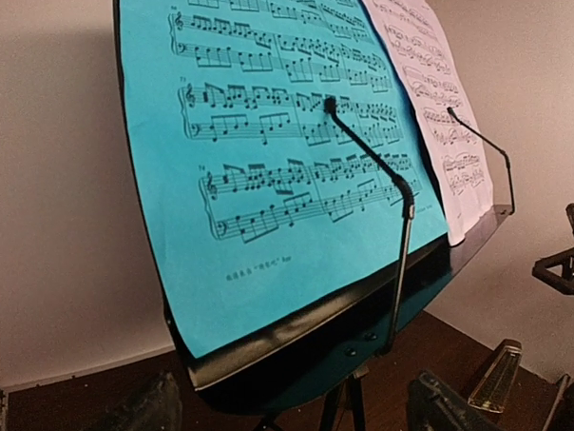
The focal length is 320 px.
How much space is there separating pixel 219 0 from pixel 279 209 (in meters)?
0.113

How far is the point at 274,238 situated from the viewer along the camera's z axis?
12.8 cm

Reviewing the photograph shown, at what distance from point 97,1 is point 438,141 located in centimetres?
59.8

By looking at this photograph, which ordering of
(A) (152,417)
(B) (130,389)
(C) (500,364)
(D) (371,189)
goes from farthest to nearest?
(B) (130,389), (C) (500,364), (D) (371,189), (A) (152,417)

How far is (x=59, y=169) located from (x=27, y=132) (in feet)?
0.308

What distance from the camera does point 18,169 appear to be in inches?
16.81

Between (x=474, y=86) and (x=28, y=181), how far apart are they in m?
1.032

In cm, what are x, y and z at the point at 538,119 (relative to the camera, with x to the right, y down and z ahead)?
(60.0, -23.5, 58.0)

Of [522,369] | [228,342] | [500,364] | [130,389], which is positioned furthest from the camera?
[522,369]

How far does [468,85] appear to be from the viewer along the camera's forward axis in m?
0.719

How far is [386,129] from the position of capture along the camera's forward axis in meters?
0.209

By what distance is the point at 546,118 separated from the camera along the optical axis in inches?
22.05

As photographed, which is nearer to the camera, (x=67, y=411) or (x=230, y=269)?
(x=230, y=269)

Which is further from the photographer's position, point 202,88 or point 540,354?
point 540,354

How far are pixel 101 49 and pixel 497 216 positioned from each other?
0.651 metres

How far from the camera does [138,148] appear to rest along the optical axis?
103 mm

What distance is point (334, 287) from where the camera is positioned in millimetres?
142

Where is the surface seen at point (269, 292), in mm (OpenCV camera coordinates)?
(-7, 29, 120)

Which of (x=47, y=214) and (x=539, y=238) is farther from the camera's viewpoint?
(x=539, y=238)

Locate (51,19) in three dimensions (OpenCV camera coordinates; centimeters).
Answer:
(-41.1, -34.6, 38.4)

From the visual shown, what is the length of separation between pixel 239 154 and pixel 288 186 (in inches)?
1.04

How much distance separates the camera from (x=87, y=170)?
0.508 m

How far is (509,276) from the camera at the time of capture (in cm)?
70.3
